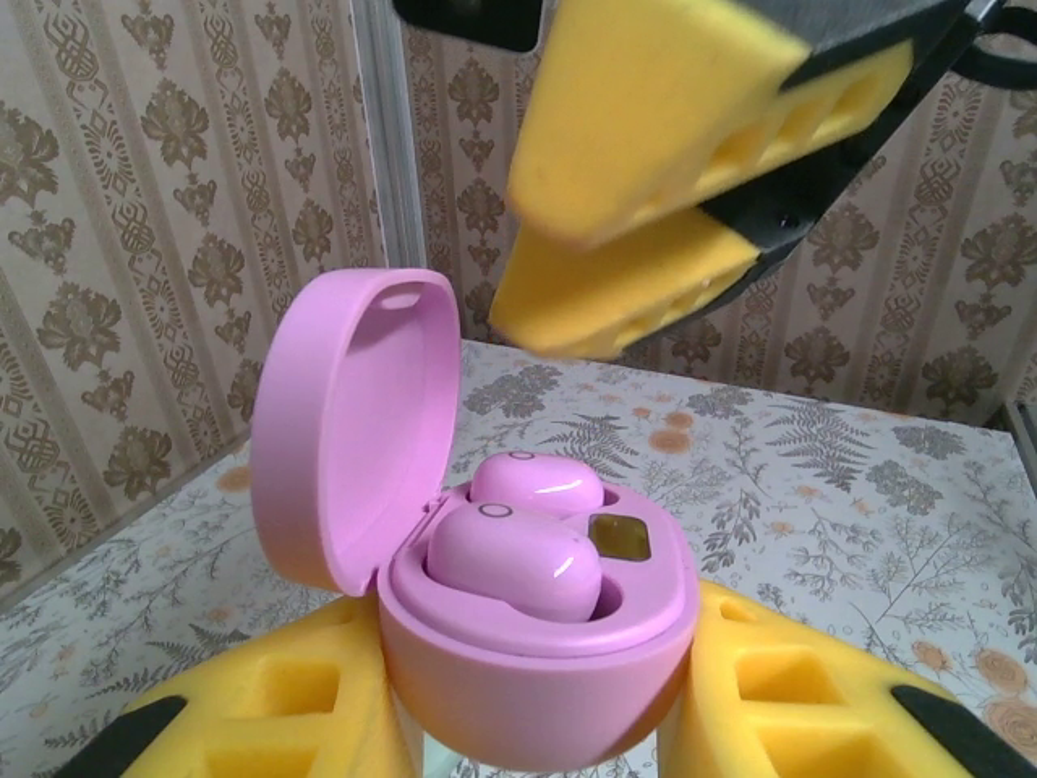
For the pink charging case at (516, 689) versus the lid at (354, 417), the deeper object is the lid.
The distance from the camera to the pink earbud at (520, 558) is 7 cm.
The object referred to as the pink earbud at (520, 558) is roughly 2 cm long.
